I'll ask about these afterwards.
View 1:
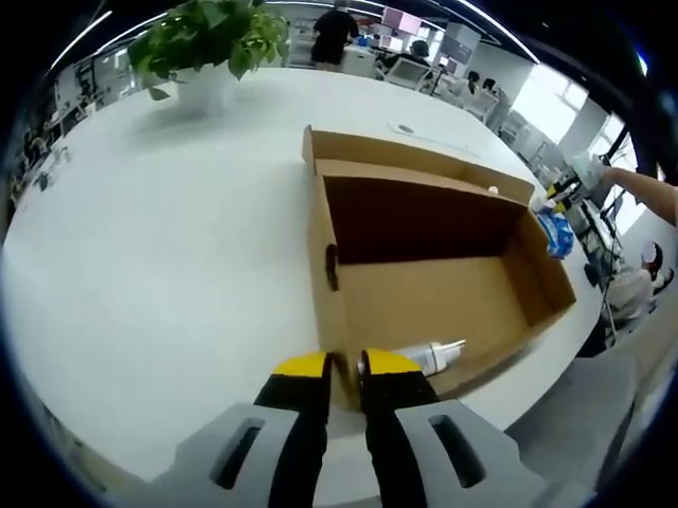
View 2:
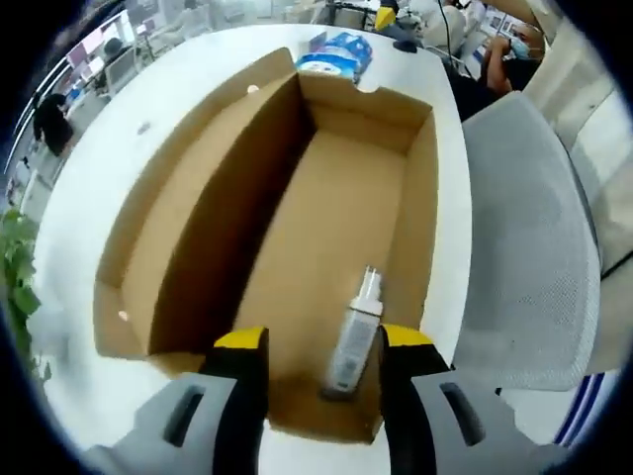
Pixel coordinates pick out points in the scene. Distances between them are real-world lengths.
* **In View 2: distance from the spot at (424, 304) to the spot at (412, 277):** 31 mm
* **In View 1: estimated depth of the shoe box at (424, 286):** 229 mm
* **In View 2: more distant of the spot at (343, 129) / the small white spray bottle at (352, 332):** the spot at (343, 129)
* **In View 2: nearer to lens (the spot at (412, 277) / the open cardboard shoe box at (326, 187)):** the spot at (412, 277)
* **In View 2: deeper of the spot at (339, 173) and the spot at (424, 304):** the spot at (339, 173)
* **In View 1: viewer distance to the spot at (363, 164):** 304 mm
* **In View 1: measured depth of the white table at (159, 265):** 173 mm
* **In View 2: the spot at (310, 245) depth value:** 203 mm
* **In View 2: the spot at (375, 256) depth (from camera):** 203 mm
